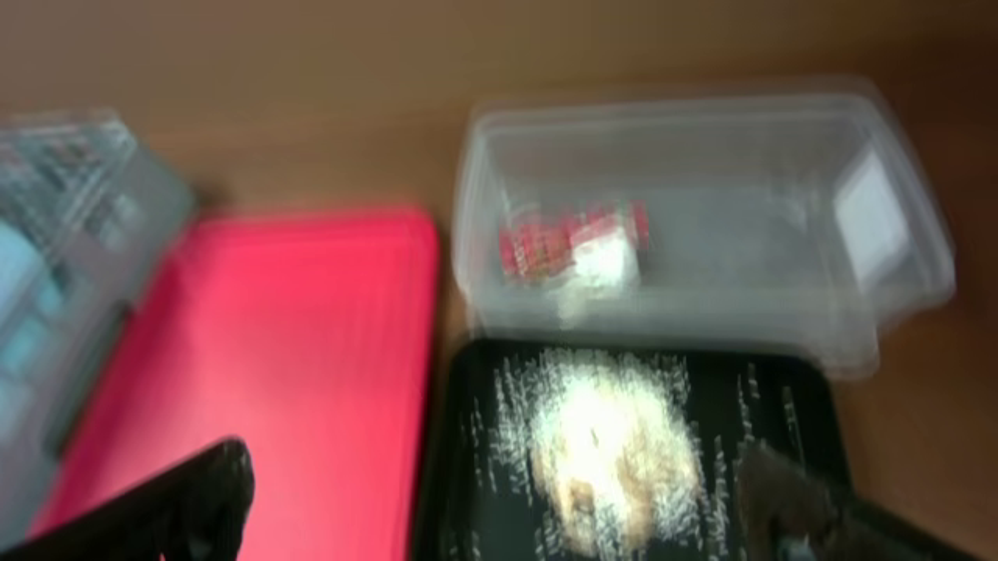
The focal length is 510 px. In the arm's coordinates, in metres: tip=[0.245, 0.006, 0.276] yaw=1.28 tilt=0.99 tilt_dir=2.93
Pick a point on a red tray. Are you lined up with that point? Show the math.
Red tray: at (272, 352)
Going straight down, the gripper lands at: (544, 555)
Offset right in the picture ≈ -0.239 m
Offset up in the picture ≈ 0.163 m
Picture right, in the arm's axes = (cos(yaw), sin(yaw)) = (cos(1.28), sin(1.28)) = (0.287, 0.958)
Picture up, in the arm's axes = (-sin(yaw), cos(yaw)) = (-0.958, 0.287)
Move = offset right · picture right + offset up · picture up = -0.239 · (0.287, 0.958) + 0.163 · (-0.958, 0.287) = (-0.225, -0.182) m
New position = tip + move = (0.245, 0.006) + (-0.225, -0.182) = (0.020, -0.176) m
Distance to move = √((-0.225)² + (-0.182)²) = 0.289 m
Lined up (within 0.02 m)? 0.289 ≥ 0.02, so no
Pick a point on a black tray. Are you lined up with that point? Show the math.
Black tray: at (476, 522)
Going straight down, the gripper lands at: (544, 555)
Offset right in the picture ≈ -0.047 m
Offset up in the picture ≈ 0.021 m
Picture right, in the arm's axes = (cos(yaw), sin(yaw)) = (cos(1.28), sin(1.28)) = (0.287, 0.958)
Picture up, in the arm's axes = (-sin(yaw), cos(yaw)) = (-0.958, 0.287)
Move = offset right · picture right + offset up · picture up = -0.047 · (0.287, 0.958) + 0.021 · (-0.958, 0.287) = (-0.034, -0.039) m
New position = tip + move = (0.245, 0.006) + (-0.034, -0.039) = (0.211, -0.033) m
Distance to move = √((-0.034)² + (-0.039)²) = 0.052 m
Lined up (within 0.02 m)? 0.052 ≥ 0.02, so no
